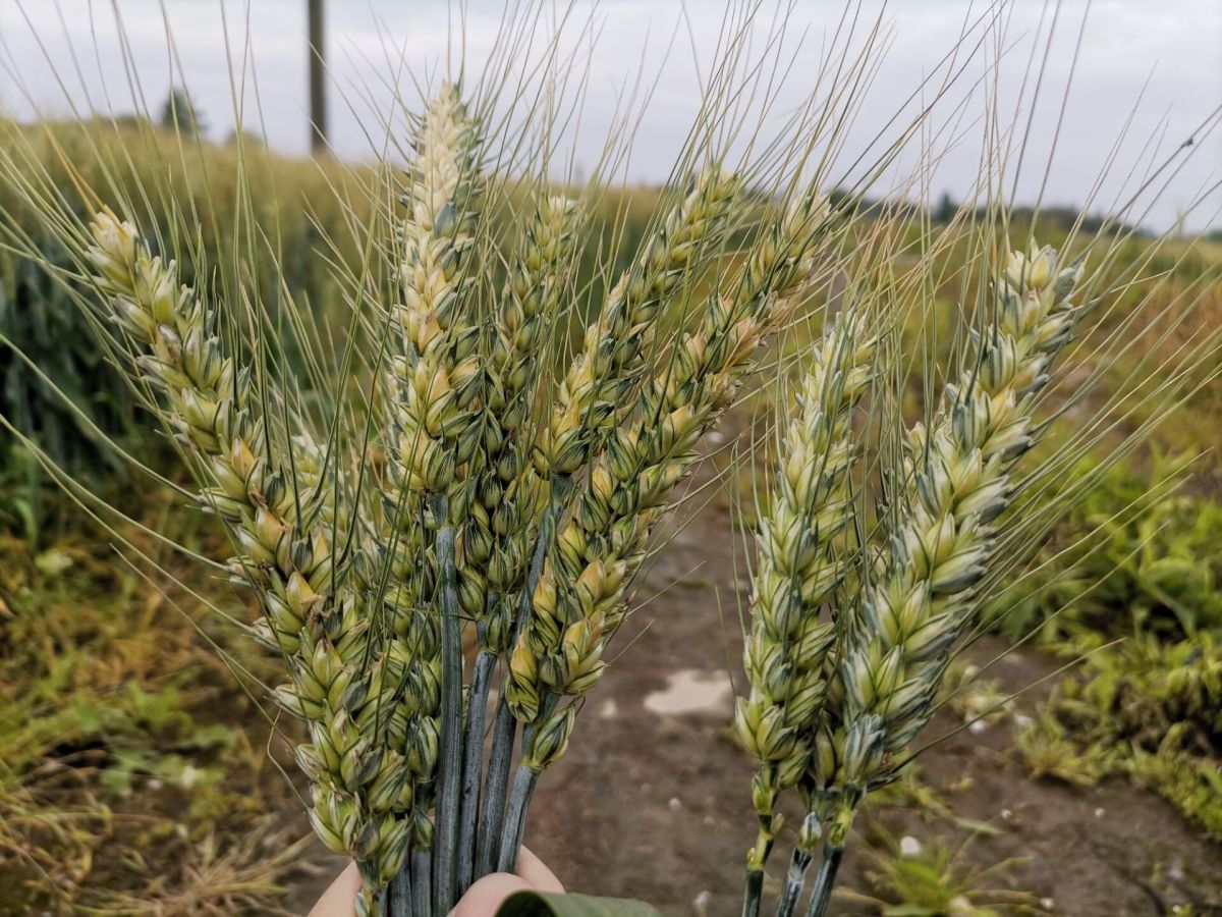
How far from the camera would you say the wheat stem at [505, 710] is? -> Around 225 mm.
